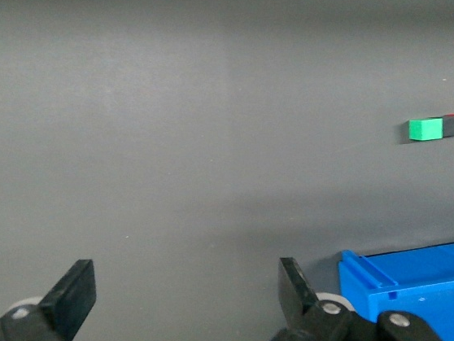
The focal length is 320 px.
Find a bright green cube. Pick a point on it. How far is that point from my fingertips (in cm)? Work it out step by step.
Where the fingertips would meet: at (187, 279), depth ≈ 16.4 cm
Bright green cube: at (428, 128), depth ≈ 55.6 cm
Ahead = object depth − fingertip depth = 55.6 − 16.4 = 39.2 cm
Right of the fingertips ≈ 40.3 cm
Down from the fingertips ≈ -11.9 cm
Distance = √(ahead² + right² + down²) = √(39.2² + 40.3² + (-11.9)²) = 57.5 cm
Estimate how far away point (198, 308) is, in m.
0.603
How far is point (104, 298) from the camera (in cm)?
59.6
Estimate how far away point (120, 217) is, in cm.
58.2
